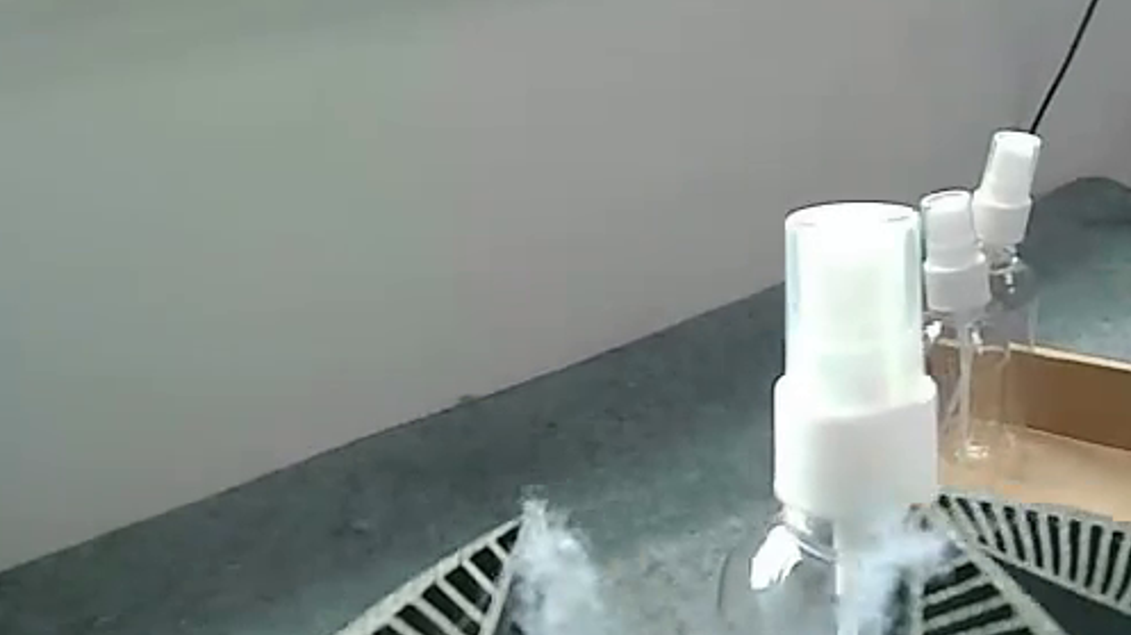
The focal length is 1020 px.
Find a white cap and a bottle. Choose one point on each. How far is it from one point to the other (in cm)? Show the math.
White cap: pixel (1004, 194), depth ≈ 40.6 cm
Bottle: pixel (854, 392), depth ≈ 14.2 cm
Difference in the image plane ≈ 14.4 cm
Depth difference = 40.6 - 14.2 = 26.4 cm
Total distance = sqrt(difference in the image plane^2 + depth difference^2) = sqrt(14.4^2 + 26.4^2) = 30.1 cm
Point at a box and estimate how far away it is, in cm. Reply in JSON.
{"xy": [1127, 442], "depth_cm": 46.0}
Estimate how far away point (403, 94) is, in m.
0.483
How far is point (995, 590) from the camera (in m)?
0.109
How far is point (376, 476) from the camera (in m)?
0.515
